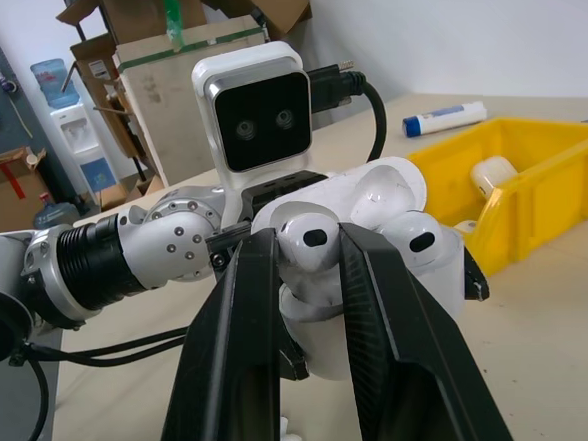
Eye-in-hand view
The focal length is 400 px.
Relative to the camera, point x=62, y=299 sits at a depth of 25 centimetres.
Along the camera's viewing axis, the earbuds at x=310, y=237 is 10 centimetres out.
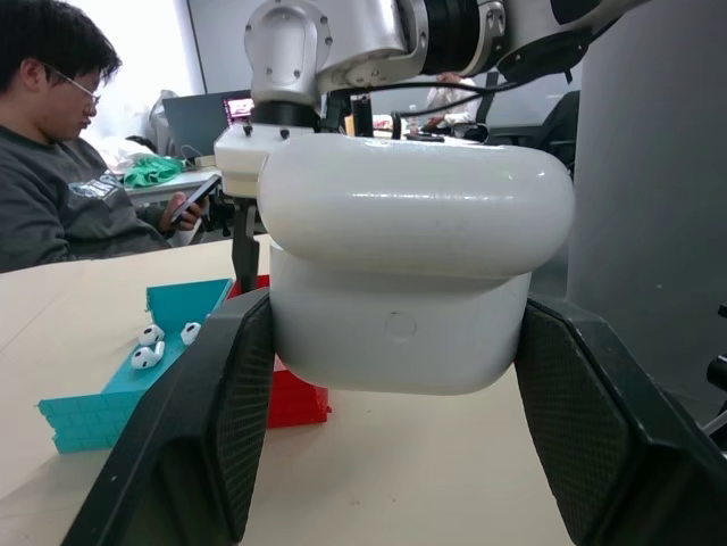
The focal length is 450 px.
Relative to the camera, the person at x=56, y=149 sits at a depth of 89 centimetres.
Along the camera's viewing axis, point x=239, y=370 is 7 centimetres out.
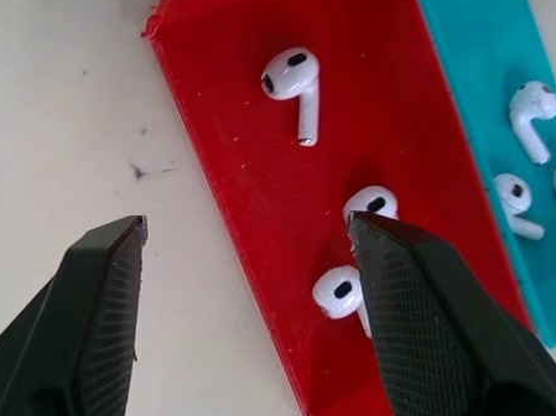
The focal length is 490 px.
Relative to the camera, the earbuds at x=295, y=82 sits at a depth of 18 centimetres.
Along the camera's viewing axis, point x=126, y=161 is 18 centimetres out.
